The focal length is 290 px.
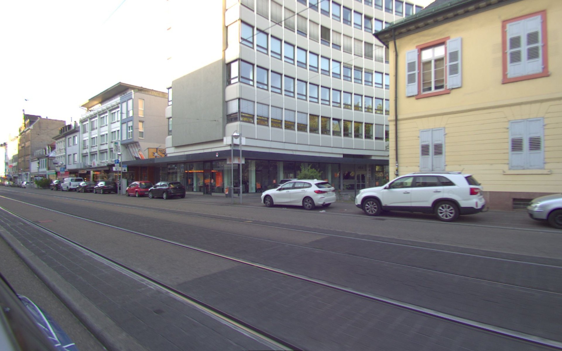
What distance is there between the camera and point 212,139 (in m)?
26.1

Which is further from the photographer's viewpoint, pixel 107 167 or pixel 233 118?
pixel 107 167

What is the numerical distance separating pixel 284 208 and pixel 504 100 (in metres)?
10.7

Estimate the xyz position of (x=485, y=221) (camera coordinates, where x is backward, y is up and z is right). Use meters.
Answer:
(-9.90, -1.56, 7.08)

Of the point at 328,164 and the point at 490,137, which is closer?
the point at 490,137

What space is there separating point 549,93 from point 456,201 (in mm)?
6017

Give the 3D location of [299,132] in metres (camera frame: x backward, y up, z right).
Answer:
(-29.47, 4.09, 2.35)

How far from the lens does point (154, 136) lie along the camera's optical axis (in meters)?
39.5

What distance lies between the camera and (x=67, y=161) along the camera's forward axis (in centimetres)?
5773

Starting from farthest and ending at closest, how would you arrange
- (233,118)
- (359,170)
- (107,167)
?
(107,167) → (359,170) → (233,118)

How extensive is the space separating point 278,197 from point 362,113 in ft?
77.3

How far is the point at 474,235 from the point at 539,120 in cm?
747

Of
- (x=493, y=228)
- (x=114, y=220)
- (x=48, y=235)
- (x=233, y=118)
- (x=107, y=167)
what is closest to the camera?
(x=48, y=235)

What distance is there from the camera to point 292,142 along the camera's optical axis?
28652mm

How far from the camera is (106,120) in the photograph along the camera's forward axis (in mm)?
45259

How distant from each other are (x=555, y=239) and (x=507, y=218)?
3432 millimetres

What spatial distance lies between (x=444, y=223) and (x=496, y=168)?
16.1 ft

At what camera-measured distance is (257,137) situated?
25584 mm

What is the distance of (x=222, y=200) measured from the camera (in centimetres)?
2198

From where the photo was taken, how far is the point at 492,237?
289 inches

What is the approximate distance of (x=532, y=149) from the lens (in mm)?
11757

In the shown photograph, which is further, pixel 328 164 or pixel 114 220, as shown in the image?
pixel 328 164

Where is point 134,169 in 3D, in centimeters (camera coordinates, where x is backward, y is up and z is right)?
(-4159, 65, -2019)
